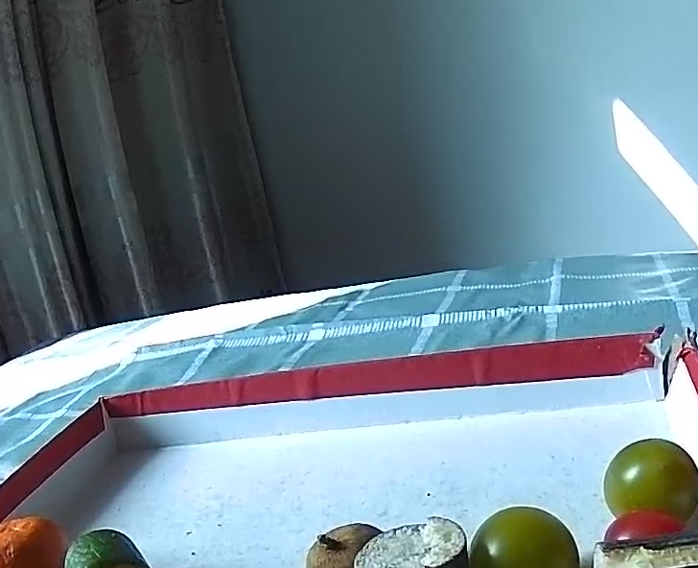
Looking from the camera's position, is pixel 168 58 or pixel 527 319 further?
pixel 168 58

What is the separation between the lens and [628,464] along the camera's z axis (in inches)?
8.70

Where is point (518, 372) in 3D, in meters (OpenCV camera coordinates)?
(0.081, 0.042, 0.337)

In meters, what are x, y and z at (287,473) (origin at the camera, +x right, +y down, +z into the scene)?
(-0.030, 0.088, 0.329)

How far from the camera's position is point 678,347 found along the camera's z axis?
311mm

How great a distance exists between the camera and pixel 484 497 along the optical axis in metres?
0.274

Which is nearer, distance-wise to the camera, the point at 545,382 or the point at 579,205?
the point at 545,382

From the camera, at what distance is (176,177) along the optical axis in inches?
51.37

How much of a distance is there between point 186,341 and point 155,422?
0.213 meters

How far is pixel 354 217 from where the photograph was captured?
135.7 centimetres

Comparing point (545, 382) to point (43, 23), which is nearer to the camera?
point (545, 382)

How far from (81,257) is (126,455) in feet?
2.639

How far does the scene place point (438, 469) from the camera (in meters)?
0.303

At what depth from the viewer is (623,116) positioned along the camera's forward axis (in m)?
1.050

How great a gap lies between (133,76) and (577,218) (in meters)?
0.823

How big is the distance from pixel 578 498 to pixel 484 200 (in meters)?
0.992

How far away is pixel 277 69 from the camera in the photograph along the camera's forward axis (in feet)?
4.477
